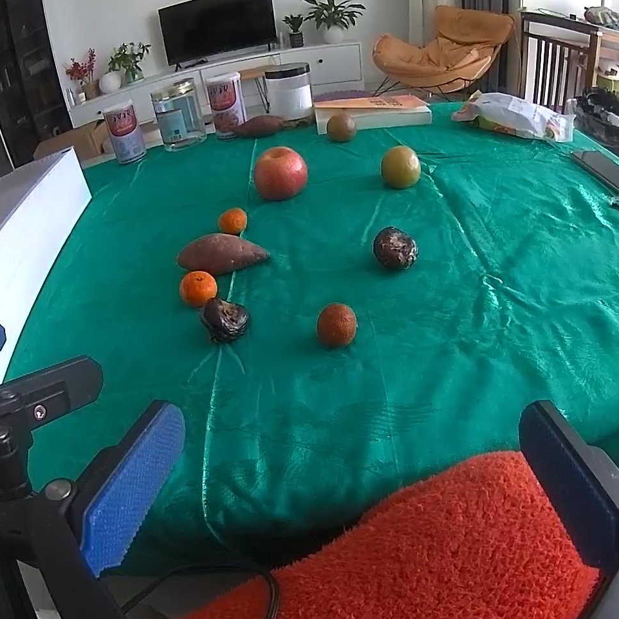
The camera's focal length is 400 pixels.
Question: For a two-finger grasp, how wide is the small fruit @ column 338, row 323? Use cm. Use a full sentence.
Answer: From the image, the width of the small fruit @ column 338, row 323 is estimated at 3.0 centimetres.

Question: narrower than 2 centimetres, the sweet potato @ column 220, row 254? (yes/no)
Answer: No.

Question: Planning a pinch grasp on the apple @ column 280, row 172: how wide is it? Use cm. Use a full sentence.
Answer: The span of the apple @ column 280, row 172 from edge to edge is 6.5 centimetres.

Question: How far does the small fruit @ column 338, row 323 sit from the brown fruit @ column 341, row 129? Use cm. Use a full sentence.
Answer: The brown fruit @ column 341, row 129 and the small fruit @ column 338, row 323 are 42.3 centimetres apart.

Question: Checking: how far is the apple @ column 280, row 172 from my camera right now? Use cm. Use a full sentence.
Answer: In this image, the depth of the apple @ column 280, row 172 is roughly 45.1 centimetres.

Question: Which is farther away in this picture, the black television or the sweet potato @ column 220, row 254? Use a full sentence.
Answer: Between the black television and the sweet potato @ column 220, row 254, the object deeper in the scene is the black television.

